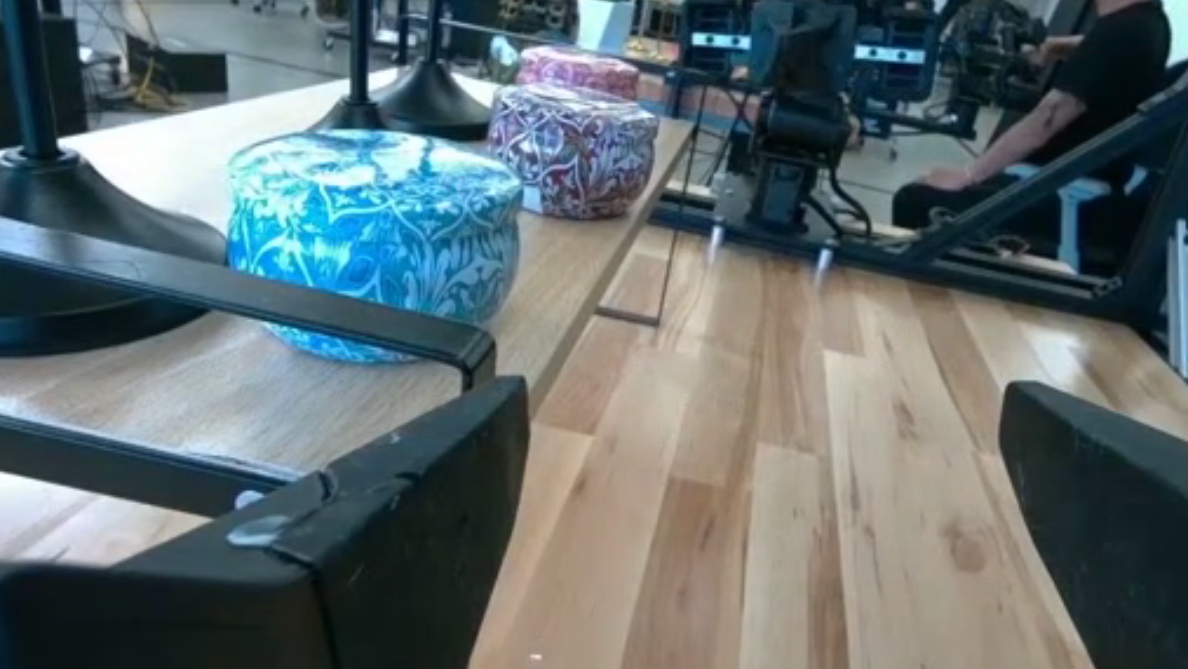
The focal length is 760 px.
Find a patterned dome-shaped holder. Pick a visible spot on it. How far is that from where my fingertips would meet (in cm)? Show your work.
Where the fingertips would meet: pixel (770, 428), depth ~ 11.0 cm
Patterned dome-shaped holder: pixel (374, 217), depth ~ 16.2 cm
Forward = object depth - fingertip depth = 16.2 - 11.0 = 5.2 cm
Right of the fingertips ~ -8.0 cm
Down from the fingertips ~ -3.6 cm
Straight-line distance = sqrt(forward**2 + right**2 + down**2) = sqrt(5.2**2 + (-8.0)**2 + (-3.6)**2) = 10.2 cm
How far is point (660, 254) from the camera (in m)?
0.700
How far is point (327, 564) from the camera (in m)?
0.060
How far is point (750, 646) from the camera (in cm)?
31.1
